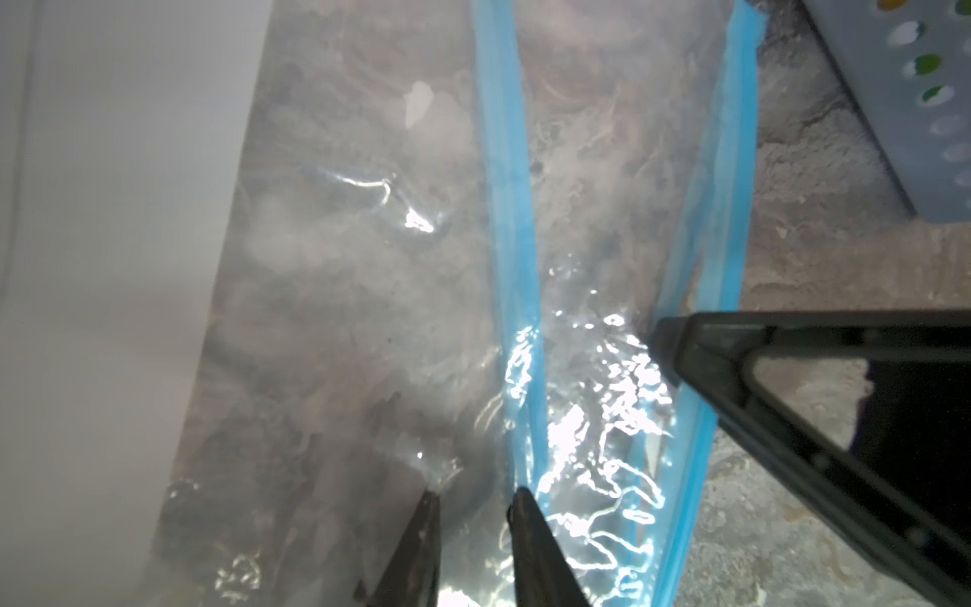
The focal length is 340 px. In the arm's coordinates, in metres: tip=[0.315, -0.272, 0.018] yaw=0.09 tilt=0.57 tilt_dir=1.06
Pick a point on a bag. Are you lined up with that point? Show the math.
Bag: pixel (367, 263)
Where the gripper would land: (471, 493)
Gap right in the image ≈ -0.029 m
Gap up in the image ≈ 0.062 m
Image right, in the arm's axes = (cos(yaw), sin(yaw)) = (cos(0.09), sin(0.09)) = (0.996, 0.090)
Image up, in the arm's axes = (-sin(yaw), cos(yaw)) = (-0.090, 0.996)
Move = gap right * image right + gap up * image up = -0.029 * (0.996, 0.090) + 0.062 * (-0.090, 0.996) = (-0.034, 0.059) m
New position = tip + move = (0.315, -0.272) + (-0.034, 0.059) = (0.281, -0.213) m
Length of the move = sqrt((-0.034)^2 + 0.059^2) = 0.068 m
Lined up (within 0.02 m)? 0.068 >= 0.02, so no
